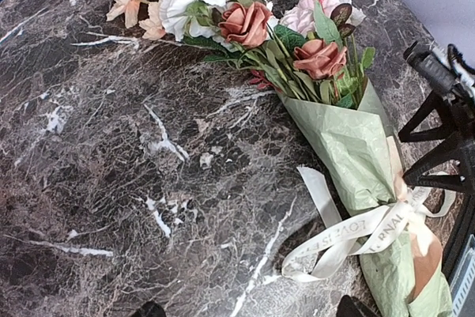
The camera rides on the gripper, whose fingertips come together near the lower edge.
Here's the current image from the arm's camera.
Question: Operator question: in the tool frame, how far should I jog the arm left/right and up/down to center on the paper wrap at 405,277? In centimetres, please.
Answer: The in-plane displacement from the gripper axis to the paper wrap at 405,277 amounts to 16.2 centimetres right and 10.8 centimetres down.

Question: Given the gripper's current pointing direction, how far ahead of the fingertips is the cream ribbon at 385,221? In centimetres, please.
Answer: About 14.0 centimetres along the axis.

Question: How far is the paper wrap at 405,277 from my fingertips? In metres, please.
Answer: 0.222 metres away.

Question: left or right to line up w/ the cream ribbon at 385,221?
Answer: Right!

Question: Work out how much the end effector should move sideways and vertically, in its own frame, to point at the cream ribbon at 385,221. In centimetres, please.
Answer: It's 13.5 centimetres right and 5.7 centimetres down in the gripper's frame.

